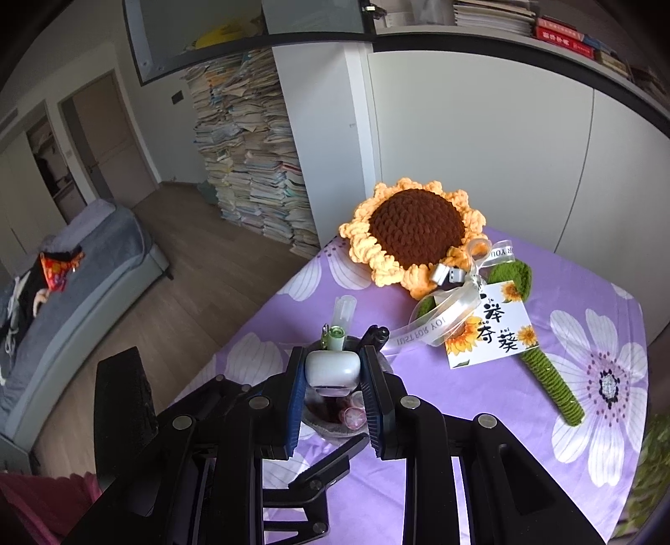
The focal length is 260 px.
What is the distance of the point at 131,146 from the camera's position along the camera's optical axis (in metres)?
2.283

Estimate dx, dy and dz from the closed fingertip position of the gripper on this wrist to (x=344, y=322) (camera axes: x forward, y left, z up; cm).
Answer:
(2.0, -0.5, 1.6)

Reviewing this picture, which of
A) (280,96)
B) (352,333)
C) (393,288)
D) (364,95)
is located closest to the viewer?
(352,333)

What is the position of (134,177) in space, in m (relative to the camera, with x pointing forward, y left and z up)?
(2.507, 2.705, 1.484)

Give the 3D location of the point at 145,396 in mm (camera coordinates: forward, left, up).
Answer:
(98, 97, -57)

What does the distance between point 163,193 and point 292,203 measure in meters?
2.520

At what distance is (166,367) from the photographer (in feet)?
3.028

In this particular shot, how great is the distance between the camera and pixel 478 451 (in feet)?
0.178

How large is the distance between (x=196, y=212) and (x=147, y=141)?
6.327ft

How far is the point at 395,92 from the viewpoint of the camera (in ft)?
1.542

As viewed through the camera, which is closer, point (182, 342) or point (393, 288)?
point (393, 288)

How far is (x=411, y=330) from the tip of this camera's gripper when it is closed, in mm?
153

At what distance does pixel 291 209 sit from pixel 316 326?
2.843 feet

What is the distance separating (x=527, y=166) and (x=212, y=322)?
1.227m

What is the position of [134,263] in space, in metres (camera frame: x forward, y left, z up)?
(1.044, 1.025, 0.118)

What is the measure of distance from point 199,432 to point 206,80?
1334 mm

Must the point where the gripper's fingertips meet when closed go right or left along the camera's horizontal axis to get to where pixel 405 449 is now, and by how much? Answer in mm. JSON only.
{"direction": "right", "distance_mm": 21}

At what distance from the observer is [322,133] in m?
0.610

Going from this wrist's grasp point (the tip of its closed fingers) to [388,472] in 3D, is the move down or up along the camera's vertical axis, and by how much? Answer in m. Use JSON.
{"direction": "down", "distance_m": 0.132}

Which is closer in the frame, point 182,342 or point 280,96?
point 280,96

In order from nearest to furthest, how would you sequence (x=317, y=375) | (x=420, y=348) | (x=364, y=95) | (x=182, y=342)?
(x=317, y=375) → (x=420, y=348) → (x=364, y=95) → (x=182, y=342)

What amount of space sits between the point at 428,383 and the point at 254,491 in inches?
9.11

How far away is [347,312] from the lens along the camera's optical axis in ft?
0.500

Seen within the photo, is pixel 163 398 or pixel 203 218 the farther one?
pixel 203 218

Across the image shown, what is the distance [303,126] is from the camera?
62.5cm

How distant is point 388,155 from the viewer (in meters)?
0.618

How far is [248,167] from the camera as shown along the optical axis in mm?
1054
